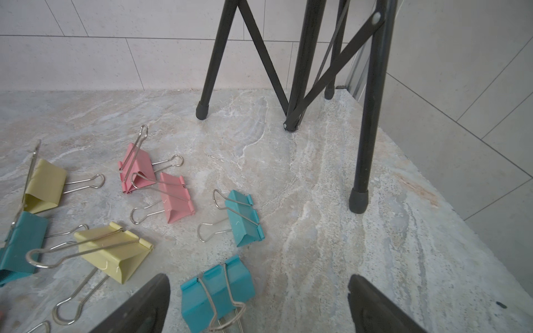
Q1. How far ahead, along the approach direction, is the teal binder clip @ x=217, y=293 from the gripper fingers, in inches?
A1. The teal binder clip @ x=217, y=293: 0.9in.

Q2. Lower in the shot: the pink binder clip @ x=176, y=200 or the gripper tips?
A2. In the shot, the gripper tips appear lower than the pink binder clip @ x=176, y=200.

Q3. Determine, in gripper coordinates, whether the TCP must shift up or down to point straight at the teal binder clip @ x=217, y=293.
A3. Move the gripper down.

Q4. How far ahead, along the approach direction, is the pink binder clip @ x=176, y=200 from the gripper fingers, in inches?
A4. The pink binder clip @ x=176, y=200: 3.8in.

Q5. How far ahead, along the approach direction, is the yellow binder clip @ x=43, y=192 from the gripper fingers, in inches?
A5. The yellow binder clip @ x=43, y=192: 3.7in.

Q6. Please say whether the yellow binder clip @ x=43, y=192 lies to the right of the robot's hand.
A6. no

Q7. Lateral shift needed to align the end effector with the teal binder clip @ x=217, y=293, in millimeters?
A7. Roughly 30mm left.

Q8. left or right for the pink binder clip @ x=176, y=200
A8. Should be left.

